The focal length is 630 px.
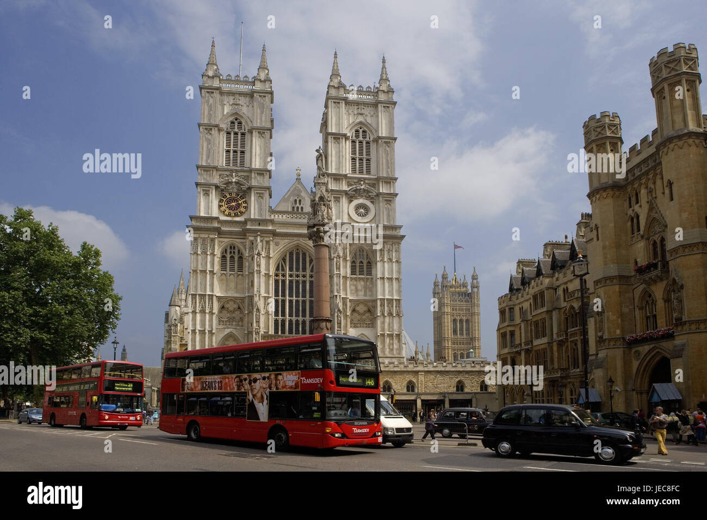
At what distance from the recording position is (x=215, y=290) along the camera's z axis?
5941 cm

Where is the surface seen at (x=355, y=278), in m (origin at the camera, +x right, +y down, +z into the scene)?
(0.24, 1.87, 62.84)

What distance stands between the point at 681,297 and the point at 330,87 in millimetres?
48523

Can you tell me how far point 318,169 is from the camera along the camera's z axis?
3192 cm

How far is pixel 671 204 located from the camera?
1025 inches

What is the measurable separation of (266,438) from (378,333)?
143ft

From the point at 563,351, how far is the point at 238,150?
40.6 m

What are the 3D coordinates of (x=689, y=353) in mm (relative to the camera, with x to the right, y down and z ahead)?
(13033, 3614, 24375)

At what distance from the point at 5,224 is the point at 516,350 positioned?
34510 millimetres

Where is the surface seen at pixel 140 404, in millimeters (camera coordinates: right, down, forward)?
(-9281, 6318, 27422)

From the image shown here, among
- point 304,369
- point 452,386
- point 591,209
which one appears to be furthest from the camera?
point 452,386

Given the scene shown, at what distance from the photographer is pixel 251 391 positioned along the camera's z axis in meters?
18.1

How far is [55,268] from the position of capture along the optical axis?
131 feet

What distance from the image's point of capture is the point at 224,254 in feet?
201

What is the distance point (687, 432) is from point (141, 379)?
21.6 m

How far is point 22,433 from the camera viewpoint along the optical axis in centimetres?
2467

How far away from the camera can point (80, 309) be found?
131ft

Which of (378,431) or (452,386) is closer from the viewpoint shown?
(378,431)

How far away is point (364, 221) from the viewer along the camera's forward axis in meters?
64.0

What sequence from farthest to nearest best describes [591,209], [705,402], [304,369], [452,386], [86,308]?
[452,386], [86,308], [591,209], [705,402], [304,369]

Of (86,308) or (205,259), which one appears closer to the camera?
(86,308)

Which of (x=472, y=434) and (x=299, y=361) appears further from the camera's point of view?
(x=472, y=434)

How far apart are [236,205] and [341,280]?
12952mm
